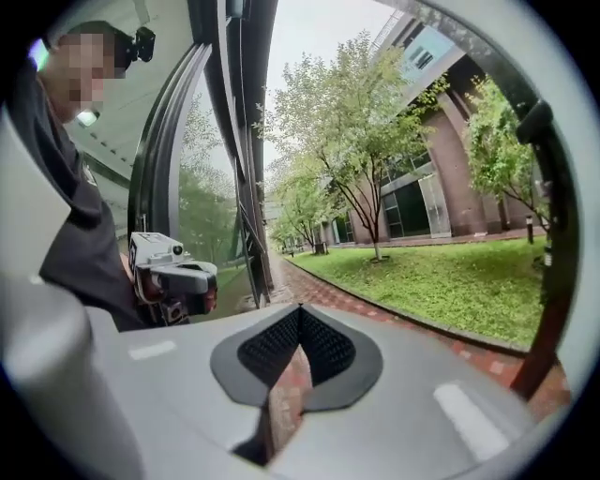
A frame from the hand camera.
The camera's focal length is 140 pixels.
### I need to know which is nearer the camera, point [255, 240] or point [292, 110].
point [255, 240]

### I need to know which is nearer the camera, point [405, 256] or point [328, 299].
point [328, 299]

### I need to know which is nearer the camera, point [419, 210] or point [410, 275].
point [410, 275]

### Q: distance between point [266, 114] and point [328, 299] in m? A rough figure will do.
roughly 4.1 m

### does point [266, 114] exceed 1.5 m in distance from the camera
Answer yes or no.
yes

### How long would a straight line from point [292, 110] to point [255, 240] be in m? A rough figure will do.
roughly 3.0 m

